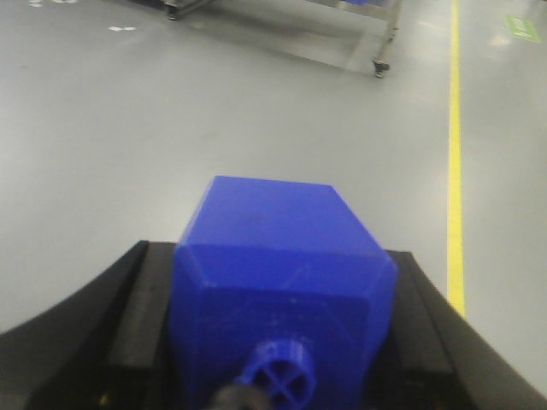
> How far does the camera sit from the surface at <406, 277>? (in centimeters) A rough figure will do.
About 11 cm
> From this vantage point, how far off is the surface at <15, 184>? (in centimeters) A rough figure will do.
About 149 cm
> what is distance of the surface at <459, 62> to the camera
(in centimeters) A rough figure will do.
About 290 cm
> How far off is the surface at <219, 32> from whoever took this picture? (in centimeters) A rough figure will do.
About 273 cm
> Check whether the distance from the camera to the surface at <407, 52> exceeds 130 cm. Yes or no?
Yes
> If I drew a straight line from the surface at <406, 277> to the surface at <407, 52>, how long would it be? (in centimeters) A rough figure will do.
About 311 cm
